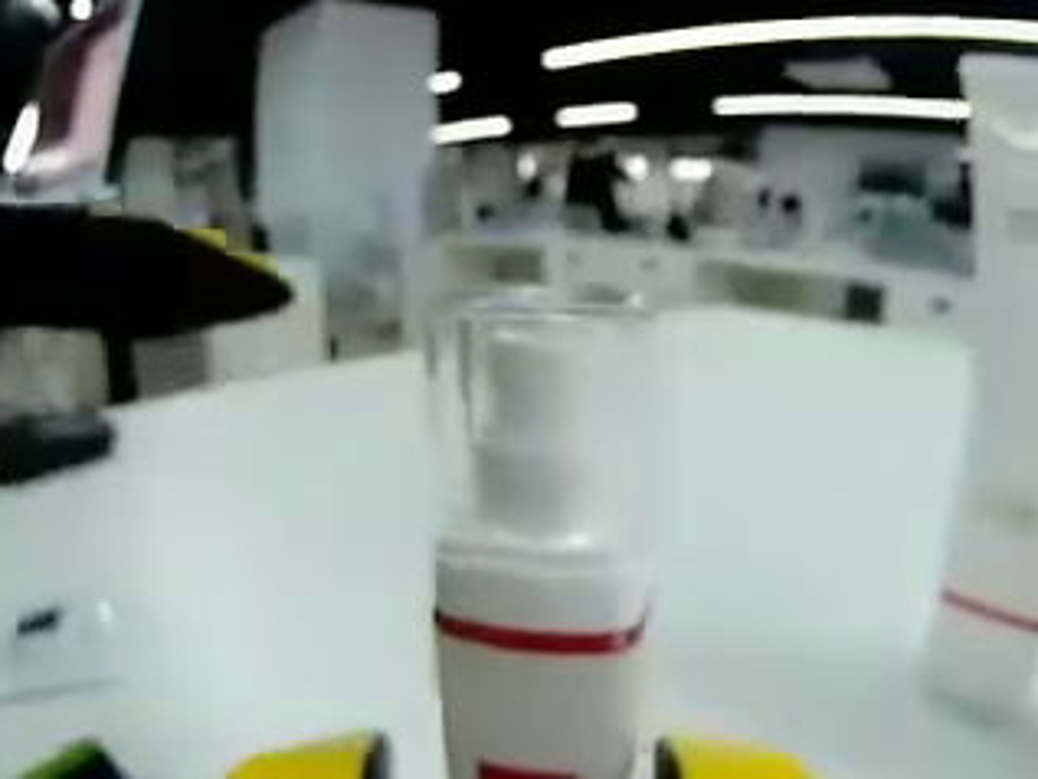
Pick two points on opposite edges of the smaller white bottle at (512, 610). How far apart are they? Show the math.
Physical span ~ 2.6 cm
Endpoints: (437, 610), (649, 610)
Apparent span = 649 - 437 = 212 px
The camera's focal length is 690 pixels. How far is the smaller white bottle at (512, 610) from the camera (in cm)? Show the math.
Distance = focal length * physical span / apparent span = 690 * 2.6 / 212 = 8.5 cm
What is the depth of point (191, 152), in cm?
435.6
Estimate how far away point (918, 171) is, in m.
4.205
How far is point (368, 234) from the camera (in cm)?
419.4
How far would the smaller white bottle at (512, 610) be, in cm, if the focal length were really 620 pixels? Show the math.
Distance = focal length * physical span / apparent span = 620 * 2.6 / 212 = 7.6 cm
